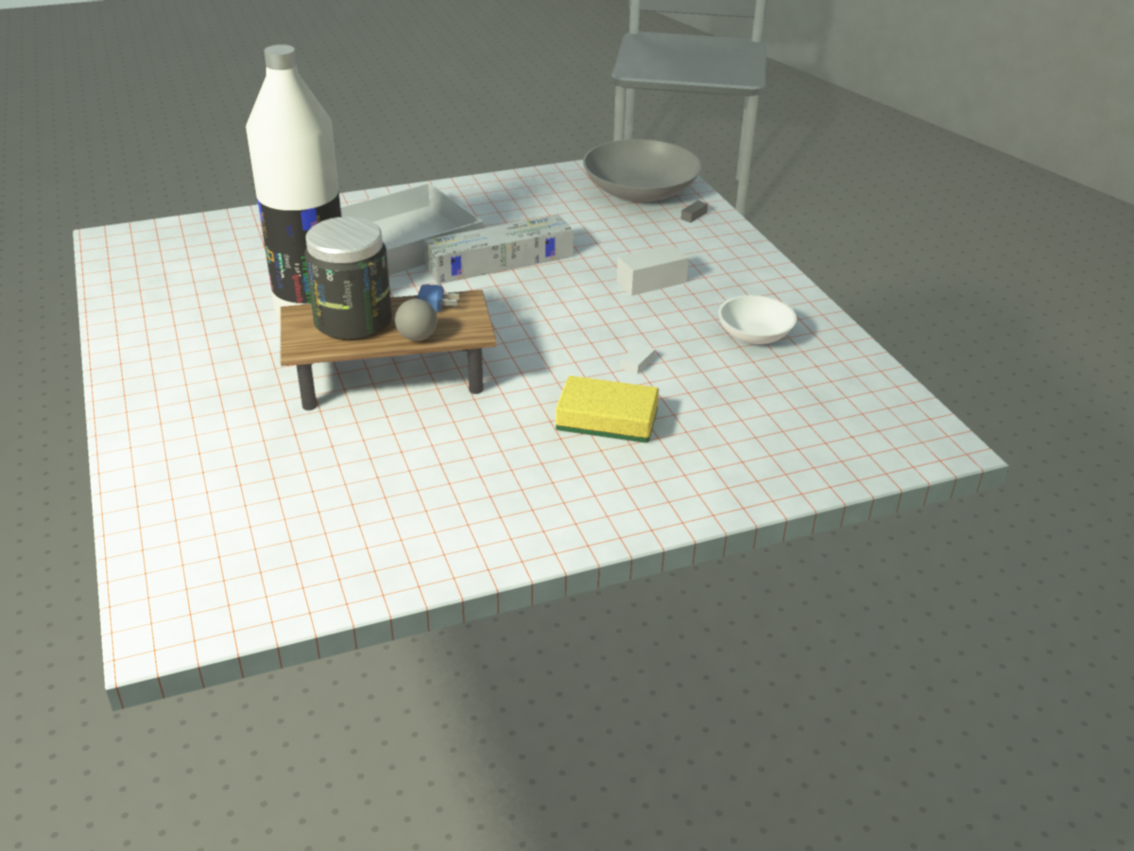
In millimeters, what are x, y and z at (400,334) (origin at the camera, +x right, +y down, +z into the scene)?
(-173, -95, 1207)

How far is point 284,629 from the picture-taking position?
3.167ft

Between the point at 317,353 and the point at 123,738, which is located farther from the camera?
the point at 123,738

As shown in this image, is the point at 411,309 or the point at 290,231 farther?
the point at 290,231

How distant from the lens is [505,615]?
7.418 feet

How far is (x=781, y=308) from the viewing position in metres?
1.351

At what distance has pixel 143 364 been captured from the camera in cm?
127.3

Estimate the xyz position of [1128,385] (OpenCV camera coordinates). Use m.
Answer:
(1.416, -0.101, 2.934)

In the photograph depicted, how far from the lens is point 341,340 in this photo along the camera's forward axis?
3.920 ft

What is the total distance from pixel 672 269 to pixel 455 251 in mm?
263

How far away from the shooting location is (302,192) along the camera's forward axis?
1226 millimetres

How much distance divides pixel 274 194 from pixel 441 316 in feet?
0.712

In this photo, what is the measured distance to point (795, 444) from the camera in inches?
46.40

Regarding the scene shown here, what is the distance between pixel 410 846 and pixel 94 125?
125.87 inches

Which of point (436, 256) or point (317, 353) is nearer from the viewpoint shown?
point (317, 353)

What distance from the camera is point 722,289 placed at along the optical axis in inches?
56.12

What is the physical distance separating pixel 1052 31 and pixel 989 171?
472mm

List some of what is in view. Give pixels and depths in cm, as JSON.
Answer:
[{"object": "jar", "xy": [348, 278], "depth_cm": 114.6}, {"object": "bottle", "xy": [290, 173], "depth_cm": 121.1}]
